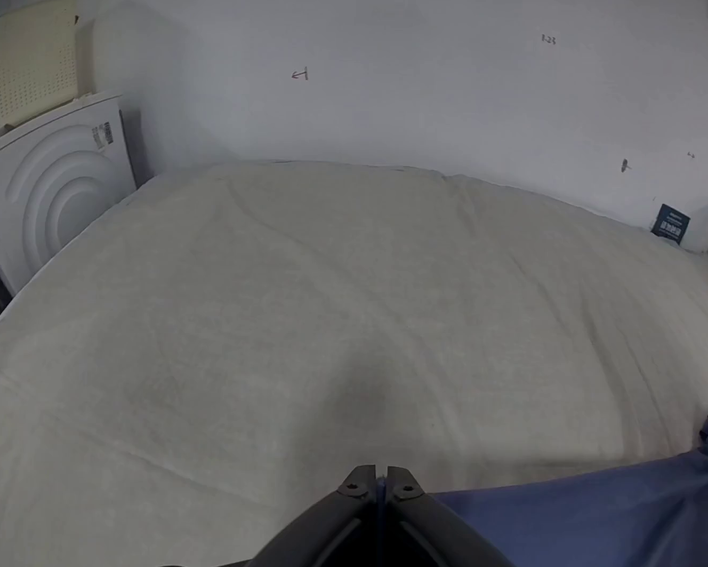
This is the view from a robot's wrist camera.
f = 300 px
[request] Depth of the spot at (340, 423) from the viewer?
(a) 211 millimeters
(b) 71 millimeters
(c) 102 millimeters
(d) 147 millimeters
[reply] a
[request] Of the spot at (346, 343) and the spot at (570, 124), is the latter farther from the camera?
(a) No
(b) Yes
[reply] b
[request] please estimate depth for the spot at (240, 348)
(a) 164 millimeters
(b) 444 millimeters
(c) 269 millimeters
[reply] c
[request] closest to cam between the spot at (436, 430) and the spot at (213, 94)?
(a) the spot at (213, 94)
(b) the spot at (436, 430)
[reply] b
